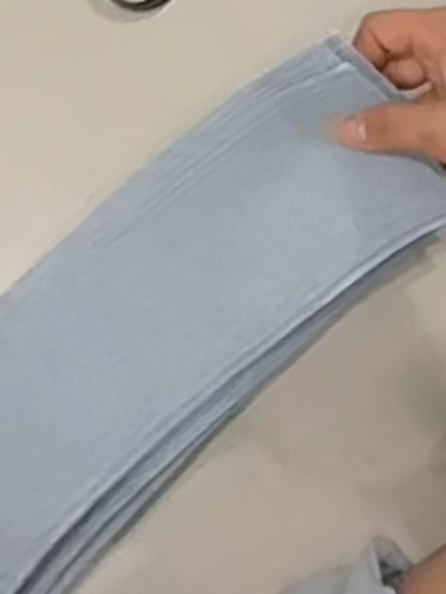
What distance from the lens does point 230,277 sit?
502 millimetres

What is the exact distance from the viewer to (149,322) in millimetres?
505

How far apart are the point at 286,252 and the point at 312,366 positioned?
0.098 m

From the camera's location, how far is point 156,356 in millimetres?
506

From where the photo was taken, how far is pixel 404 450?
56.9 cm

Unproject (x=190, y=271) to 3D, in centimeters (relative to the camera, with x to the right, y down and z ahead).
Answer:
(-1.6, -1.4, 50.2)

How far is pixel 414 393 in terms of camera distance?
0.571m

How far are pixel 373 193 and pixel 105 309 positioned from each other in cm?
14.6

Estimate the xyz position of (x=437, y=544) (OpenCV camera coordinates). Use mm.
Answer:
(116, 131, 563)

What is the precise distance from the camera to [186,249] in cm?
50.1

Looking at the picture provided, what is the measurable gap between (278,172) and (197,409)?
0.126 metres

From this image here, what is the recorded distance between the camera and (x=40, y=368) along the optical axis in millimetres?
502

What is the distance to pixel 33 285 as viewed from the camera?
1.644ft

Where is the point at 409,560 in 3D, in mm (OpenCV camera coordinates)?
(100, 138, 559)

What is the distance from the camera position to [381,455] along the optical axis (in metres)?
0.568

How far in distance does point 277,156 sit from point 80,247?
0.110m
